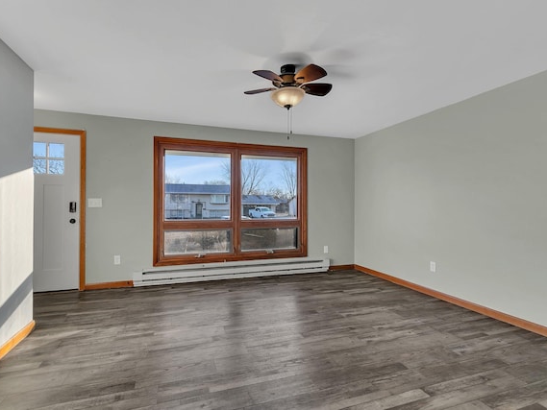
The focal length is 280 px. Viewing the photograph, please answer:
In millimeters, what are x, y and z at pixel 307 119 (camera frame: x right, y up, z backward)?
(475, 1225, -4023)

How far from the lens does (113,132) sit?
3.86 metres

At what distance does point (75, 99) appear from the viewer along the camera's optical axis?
3.20 m

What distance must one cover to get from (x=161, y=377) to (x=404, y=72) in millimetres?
3226

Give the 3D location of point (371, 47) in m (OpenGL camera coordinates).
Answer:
(0.77, 1.24, -2.23)

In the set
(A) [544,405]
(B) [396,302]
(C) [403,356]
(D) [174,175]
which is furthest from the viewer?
(D) [174,175]

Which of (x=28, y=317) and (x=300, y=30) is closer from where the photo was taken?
(x=300, y=30)

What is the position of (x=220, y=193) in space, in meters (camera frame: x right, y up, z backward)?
(-0.86, 0.19, -4.48)

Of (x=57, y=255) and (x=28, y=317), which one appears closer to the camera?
(x=28, y=317)

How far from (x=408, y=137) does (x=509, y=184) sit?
1.51 meters

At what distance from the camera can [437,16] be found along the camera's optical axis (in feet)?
6.15

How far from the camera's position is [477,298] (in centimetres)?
321

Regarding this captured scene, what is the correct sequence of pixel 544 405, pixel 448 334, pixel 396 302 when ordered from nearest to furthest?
pixel 544 405, pixel 448 334, pixel 396 302

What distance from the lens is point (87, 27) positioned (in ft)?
6.30

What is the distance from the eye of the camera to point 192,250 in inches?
171

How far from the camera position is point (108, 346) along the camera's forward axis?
7.49 ft

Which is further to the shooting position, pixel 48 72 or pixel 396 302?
pixel 396 302

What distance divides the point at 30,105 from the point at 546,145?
471 centimetres

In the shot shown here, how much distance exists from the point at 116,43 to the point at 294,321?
114 inches

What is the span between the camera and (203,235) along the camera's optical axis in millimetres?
4382

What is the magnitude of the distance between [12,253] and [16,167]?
71cm

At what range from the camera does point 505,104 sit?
2.94m

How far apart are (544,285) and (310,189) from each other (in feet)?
10.2
